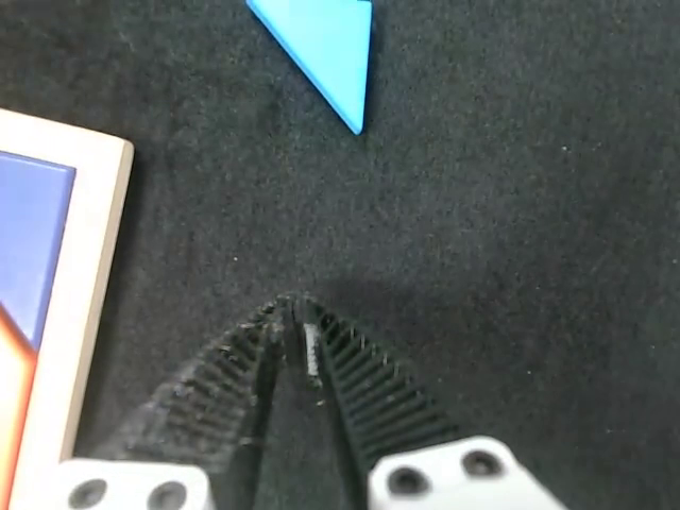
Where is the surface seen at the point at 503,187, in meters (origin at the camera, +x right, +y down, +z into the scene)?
(0.051, -0.018, 0.145)

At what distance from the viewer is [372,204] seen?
0.462 feet

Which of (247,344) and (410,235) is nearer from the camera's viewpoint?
(247,344)

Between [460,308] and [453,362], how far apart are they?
0.054 ft

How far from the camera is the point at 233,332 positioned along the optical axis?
0.371ft

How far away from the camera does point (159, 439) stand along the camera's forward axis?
83 mm

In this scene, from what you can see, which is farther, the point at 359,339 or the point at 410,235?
the point at 410,235

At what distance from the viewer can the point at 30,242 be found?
0.129 metres

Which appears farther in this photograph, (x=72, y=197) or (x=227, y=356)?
(x=72, y=197)

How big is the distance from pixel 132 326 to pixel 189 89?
0.223ft

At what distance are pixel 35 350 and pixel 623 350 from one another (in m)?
0.171

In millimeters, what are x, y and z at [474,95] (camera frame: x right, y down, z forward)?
(41, -45, 143)

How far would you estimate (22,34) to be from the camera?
0.130 m

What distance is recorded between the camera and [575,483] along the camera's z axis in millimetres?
150

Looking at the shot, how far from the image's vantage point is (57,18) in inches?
5.16

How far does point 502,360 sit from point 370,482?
0.278ft

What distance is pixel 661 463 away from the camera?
0.153 meters

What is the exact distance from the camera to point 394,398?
0.310 feet

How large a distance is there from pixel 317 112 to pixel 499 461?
0.329ft

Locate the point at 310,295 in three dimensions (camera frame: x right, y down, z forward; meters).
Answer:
(-0.007, 0.014, 0.140)

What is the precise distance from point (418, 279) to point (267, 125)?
0.205 feet
